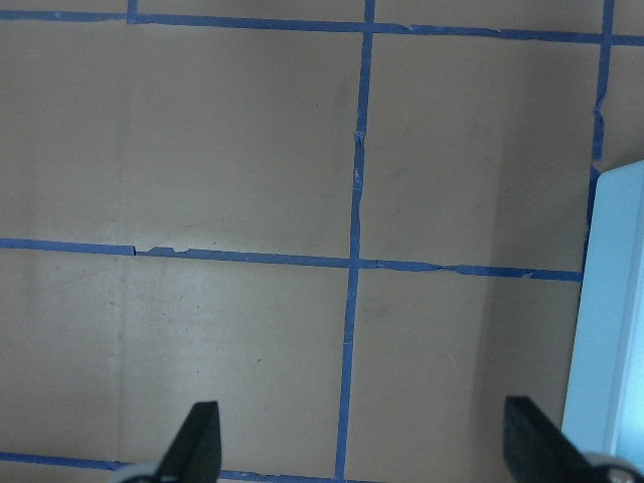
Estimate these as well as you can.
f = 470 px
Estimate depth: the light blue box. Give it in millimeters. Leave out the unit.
405
